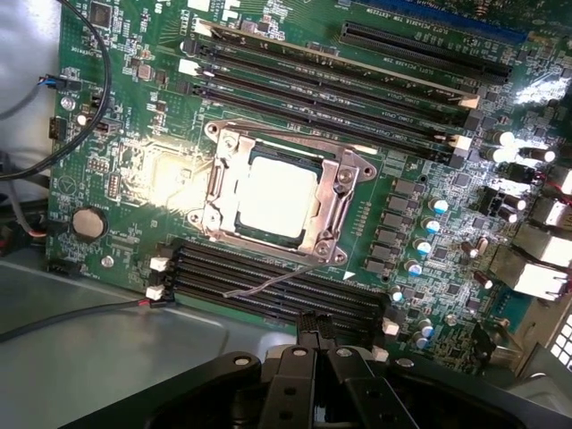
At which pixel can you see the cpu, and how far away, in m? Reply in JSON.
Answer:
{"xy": [278, 196], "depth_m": 0.205}

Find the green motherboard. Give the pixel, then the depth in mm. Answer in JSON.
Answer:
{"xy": [117, 171], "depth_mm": 217}

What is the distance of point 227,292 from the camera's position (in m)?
0.23

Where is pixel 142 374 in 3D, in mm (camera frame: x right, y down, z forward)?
(-73, 79, 178)

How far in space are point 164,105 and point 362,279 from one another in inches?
6.29

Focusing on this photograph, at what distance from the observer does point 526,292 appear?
7.39 inches

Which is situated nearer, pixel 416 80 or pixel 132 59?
pixel 416 80

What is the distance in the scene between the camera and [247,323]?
238 mm

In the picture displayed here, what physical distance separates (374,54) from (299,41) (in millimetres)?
41

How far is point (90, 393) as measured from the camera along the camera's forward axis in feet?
0.52

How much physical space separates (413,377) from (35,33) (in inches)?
10.64

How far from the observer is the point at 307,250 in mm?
213

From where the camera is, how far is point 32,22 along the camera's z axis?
210mm

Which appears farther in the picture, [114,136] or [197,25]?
[114,136]

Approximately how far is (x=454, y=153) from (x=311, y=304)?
12.5cm

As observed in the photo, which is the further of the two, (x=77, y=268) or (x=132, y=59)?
(x=77, y=268)

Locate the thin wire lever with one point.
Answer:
(264, 286)

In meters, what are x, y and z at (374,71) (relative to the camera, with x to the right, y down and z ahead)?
(0.042, -0.069, 0.164)

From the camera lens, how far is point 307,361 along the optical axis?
4.05 inches

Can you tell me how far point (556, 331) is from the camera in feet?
0.61
